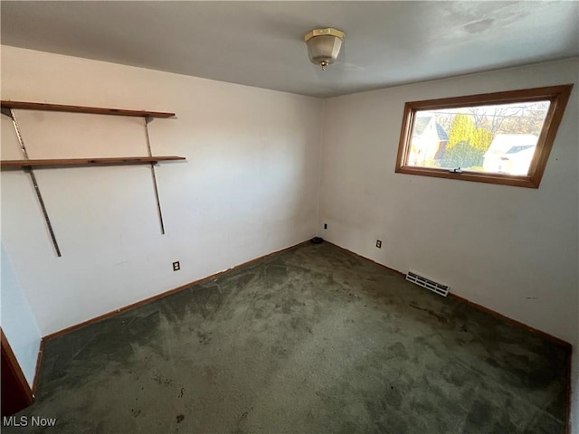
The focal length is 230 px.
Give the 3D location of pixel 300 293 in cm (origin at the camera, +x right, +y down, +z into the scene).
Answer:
(13, 86, 265)

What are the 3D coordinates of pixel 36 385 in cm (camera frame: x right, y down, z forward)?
(-176, 117, 163)

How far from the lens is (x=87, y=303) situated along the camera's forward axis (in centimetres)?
215

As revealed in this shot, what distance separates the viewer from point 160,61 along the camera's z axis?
1.87 m

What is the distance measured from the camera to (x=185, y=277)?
2.72m

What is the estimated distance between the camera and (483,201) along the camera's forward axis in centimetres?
224

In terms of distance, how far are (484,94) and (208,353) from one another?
326cm

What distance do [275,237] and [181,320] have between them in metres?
1.67

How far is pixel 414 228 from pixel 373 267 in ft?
2.52

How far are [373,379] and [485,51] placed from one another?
2394 millimetres

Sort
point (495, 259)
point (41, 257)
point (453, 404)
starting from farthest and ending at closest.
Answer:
point (495, 259)
point (41, 257)
point (453, 404)

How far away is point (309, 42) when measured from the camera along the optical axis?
1.34 metres

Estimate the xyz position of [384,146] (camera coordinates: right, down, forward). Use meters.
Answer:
(1.19, -0.87, 2.92)

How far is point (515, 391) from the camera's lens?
5.27 feet

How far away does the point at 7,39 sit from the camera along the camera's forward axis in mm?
1432

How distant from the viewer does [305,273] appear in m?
3.05

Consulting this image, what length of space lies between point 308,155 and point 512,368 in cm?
309

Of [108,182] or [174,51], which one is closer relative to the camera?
[174,51]

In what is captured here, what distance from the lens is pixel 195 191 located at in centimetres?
258

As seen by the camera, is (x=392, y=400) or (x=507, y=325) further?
(x=507, y=325)

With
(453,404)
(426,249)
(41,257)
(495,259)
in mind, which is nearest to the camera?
(453,404)

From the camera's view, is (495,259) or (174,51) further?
(495,259)

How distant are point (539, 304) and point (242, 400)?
2.59 metres
